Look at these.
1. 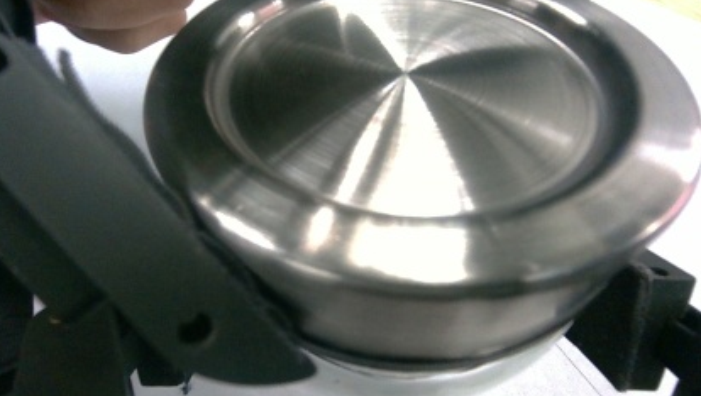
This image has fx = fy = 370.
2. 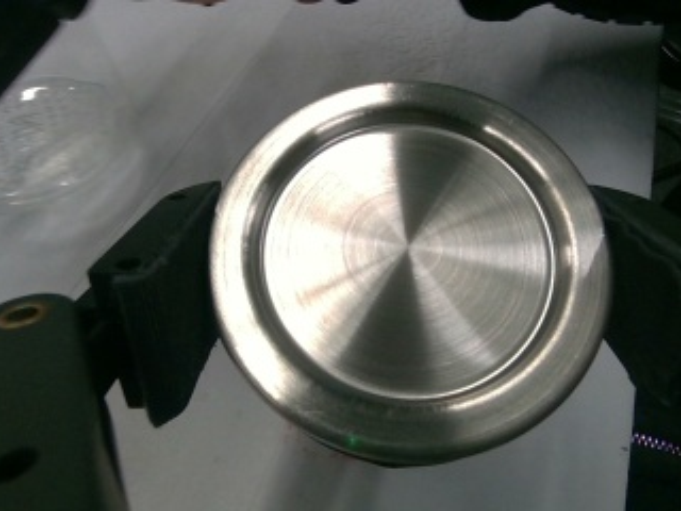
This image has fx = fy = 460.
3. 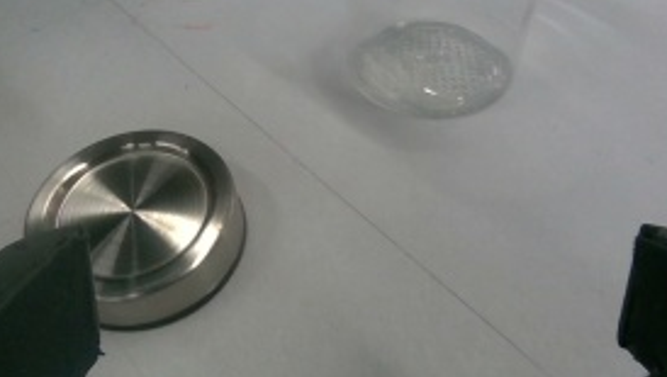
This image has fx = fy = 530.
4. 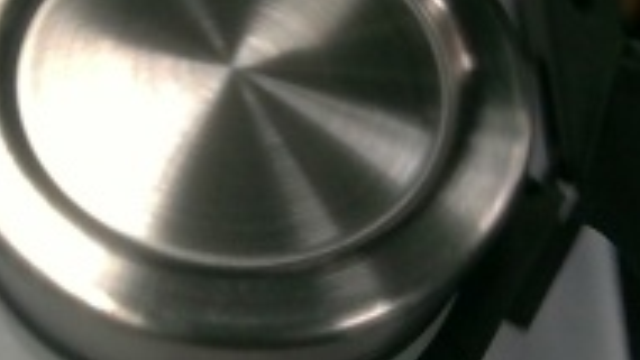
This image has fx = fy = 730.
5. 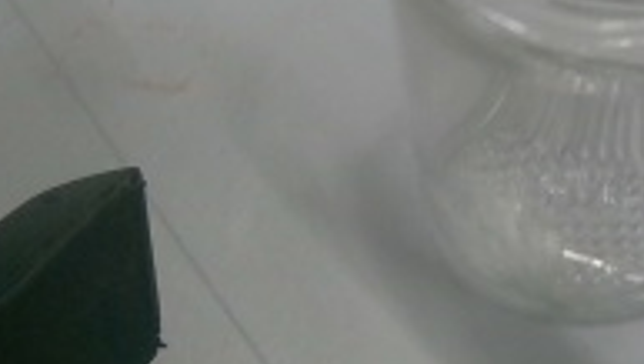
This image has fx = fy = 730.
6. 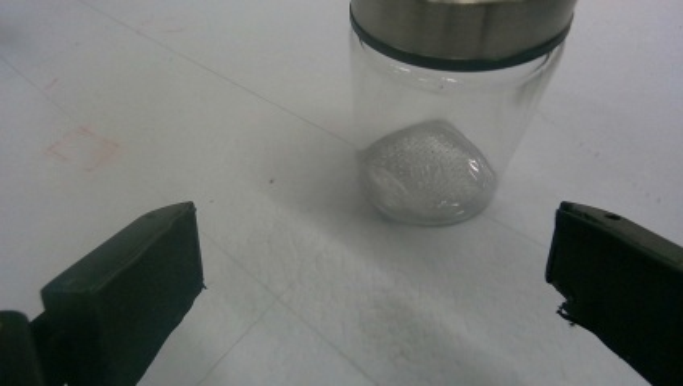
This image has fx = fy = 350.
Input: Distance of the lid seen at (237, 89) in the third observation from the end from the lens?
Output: 9.7cm
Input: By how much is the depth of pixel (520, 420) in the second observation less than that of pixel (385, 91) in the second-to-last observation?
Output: 12.6cm
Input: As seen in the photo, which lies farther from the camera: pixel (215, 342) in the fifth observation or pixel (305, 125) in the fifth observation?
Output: Pixel (305, 125) in the fifth observation
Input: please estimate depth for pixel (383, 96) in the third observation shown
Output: 23.1cm
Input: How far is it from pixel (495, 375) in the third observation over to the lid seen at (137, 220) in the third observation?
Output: 12.3cm
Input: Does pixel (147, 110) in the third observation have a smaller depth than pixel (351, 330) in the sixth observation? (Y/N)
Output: N
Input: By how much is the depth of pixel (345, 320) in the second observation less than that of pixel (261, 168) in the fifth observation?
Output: 11.0cm
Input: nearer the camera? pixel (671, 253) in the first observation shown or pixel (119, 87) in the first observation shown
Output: Pixel (671, 253) in the first observation shown
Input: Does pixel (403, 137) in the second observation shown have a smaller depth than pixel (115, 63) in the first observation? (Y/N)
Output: Y
